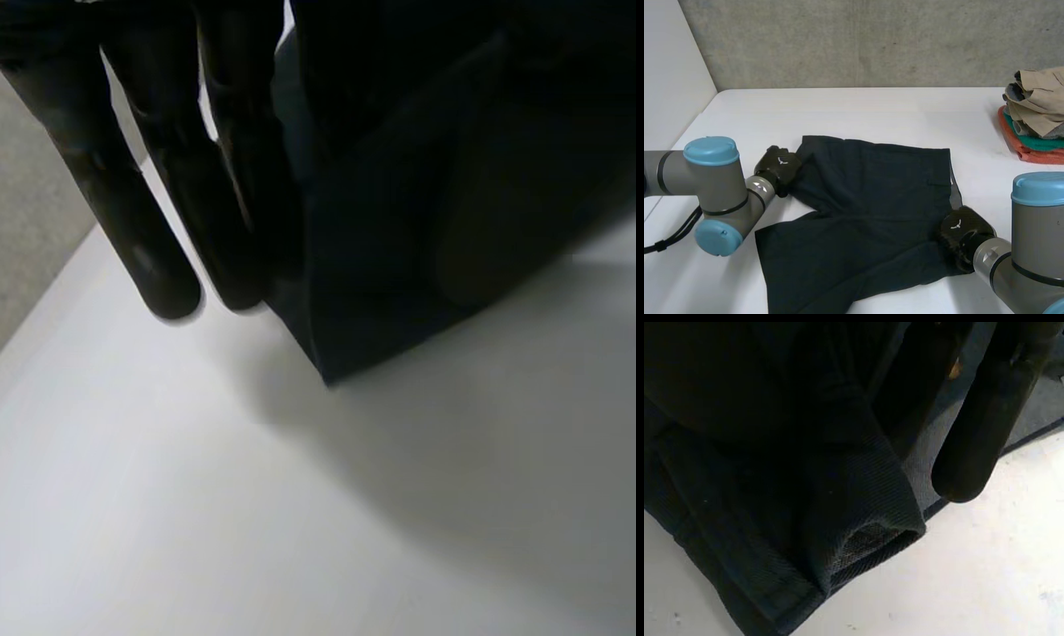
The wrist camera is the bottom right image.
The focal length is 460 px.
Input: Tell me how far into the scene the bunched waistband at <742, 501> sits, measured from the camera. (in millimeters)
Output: About 96 millimeters.
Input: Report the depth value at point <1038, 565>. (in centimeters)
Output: 19.6 centimeters from the camera.
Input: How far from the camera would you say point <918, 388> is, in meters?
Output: 0.134 meters.
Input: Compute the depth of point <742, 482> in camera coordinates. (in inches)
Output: Estimated at 3.8 inches.
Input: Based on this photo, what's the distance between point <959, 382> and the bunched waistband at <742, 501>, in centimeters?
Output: That's roughly 13.8 centimeters.
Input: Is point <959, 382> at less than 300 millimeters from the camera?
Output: yes
